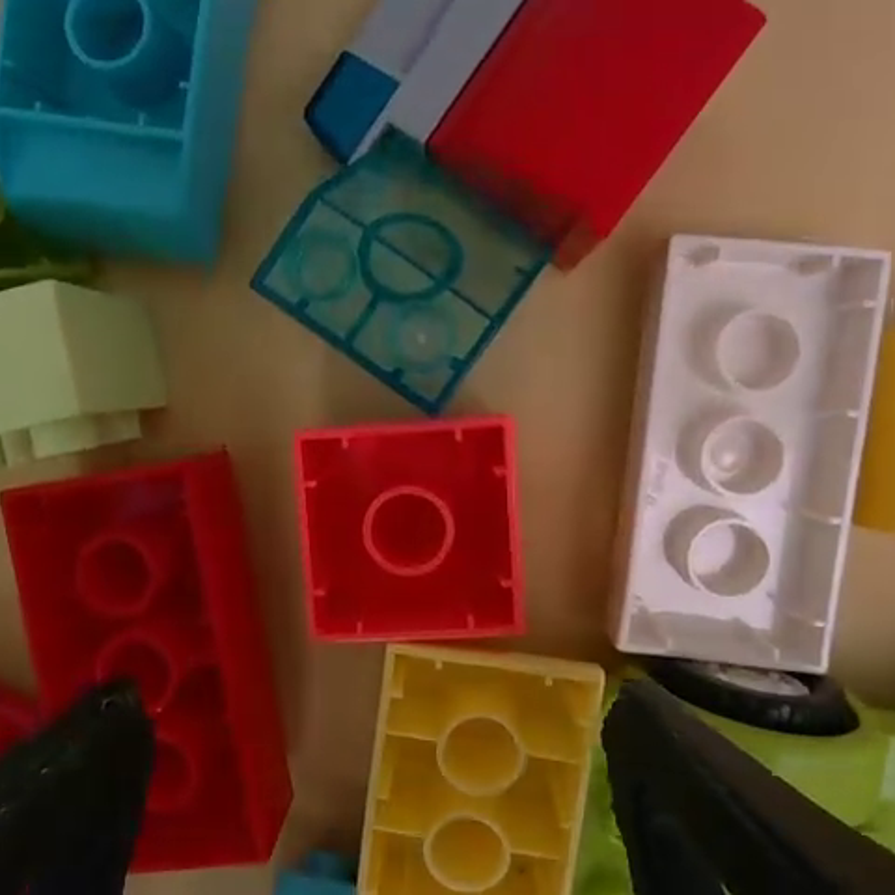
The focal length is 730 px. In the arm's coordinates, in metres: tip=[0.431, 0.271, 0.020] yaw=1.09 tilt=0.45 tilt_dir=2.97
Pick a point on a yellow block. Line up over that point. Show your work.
Yellow block: pixel (485, 737)
Going straight down, the gripper lands at: (390, 673)
Error right in the image ~ 0.014 m
Error up in the image ~ -0.010 m
Image right, in the arm's axes = (cos(yaw), sin(yaw)) = (cos(1.09), sin(1.09)) = (0.462, 0.887)
Image up, in the arm's axes = (-sin(yaw), cos(yaw)) = (-0.887, 0.462)
Move = error right * image right + error up * image up = 0.014 * (0.462, 0.887) + (-0.010) * (-0.887, 0.462) = (0.015, 0.008) m
Target = tip + move = (0.431, 0.271) + (0.015, 0.008) = (0.446, 0.279) m
Distance to move = sqrt(0.015**2 + 0.008**2) = 0.017 m
Lined up before moving (within 0.02 m)? 0.017 < 0.02, so yes
